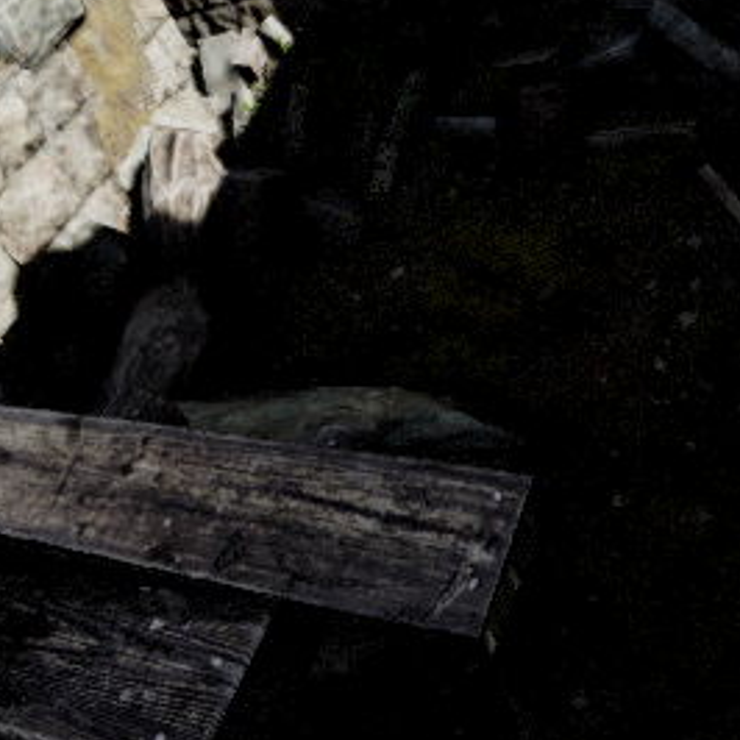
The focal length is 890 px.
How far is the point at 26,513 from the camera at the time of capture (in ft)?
7.63

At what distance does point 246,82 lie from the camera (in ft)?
24.1

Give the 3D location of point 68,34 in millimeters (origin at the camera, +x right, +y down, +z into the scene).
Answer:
(-2119, -2380, 6366)

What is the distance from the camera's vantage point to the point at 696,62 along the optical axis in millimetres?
5199

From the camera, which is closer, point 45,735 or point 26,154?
point 45,735

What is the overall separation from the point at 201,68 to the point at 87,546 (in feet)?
20.4

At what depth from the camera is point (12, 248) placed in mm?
6027

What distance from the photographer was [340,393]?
16.2 feet

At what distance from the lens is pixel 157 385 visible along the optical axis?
19.2ft

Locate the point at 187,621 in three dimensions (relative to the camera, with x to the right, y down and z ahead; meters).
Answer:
(-0.38, 0.54, 1.96)

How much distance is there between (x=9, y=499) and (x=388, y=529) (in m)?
1.08

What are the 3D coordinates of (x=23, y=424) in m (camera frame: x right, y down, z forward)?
(-0.96, 0.15, 2.58)

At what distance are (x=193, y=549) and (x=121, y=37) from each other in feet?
19.2

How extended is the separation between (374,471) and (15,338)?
15.3ft

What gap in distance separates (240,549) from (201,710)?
13.7 inches

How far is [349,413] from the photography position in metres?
4.66

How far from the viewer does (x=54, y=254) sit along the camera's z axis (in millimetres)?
6325

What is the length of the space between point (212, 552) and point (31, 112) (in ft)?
16.6

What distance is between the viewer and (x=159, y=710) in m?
1.83
